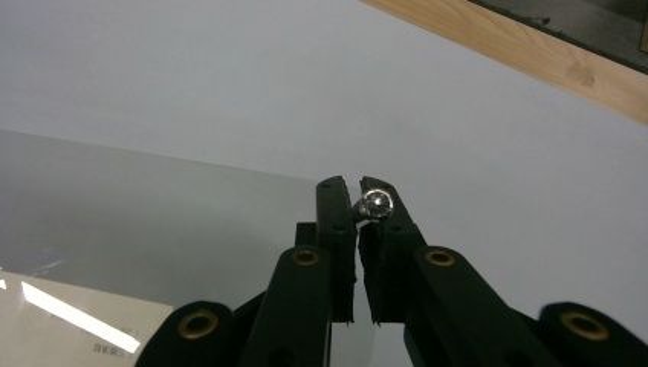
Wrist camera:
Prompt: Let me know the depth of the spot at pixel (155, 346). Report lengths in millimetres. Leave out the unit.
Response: 53

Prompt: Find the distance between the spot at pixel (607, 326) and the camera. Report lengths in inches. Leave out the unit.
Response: 2.2

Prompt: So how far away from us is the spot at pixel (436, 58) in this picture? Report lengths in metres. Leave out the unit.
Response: 0.254

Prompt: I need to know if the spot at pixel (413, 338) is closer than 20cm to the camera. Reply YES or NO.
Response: YES

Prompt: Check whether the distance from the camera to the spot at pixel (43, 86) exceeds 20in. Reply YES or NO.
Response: NO

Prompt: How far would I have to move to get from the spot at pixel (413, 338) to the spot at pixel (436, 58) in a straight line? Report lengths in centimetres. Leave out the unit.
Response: 23.0

